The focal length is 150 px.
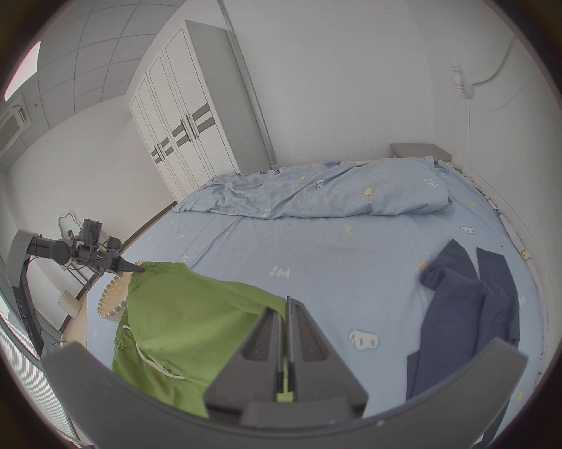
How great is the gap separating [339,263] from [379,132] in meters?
1.276

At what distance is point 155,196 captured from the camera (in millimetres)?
2376

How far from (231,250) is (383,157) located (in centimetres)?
139.6

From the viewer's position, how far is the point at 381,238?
1.141 ft

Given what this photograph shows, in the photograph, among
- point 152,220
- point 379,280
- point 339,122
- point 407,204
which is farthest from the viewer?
point 152,220

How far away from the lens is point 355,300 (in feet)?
0.833

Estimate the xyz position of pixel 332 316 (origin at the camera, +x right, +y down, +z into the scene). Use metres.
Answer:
(0.096, 0.168, 0.245)

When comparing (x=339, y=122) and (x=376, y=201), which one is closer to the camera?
(x=376, y=201)

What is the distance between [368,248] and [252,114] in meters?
1.591

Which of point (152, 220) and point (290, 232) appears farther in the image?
point (152, 220)

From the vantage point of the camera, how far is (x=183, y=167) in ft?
4.989

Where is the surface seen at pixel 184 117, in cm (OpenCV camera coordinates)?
(-88.3, -98.5, 107.0)

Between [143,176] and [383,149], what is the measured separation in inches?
140.75

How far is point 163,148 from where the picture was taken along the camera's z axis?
1.447m

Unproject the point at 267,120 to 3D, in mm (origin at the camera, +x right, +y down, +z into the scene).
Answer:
(-133, -1042, 1336)

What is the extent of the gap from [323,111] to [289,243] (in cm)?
126.8

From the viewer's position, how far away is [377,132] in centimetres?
100.3

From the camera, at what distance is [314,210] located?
1.635ft

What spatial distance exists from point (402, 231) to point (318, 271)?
259mm

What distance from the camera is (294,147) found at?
1422 mm

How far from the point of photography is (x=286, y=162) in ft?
5.117

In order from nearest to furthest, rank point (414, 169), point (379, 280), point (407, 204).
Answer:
1. point (379, 280)
2. point (407, 204)
3. point (414, 169)
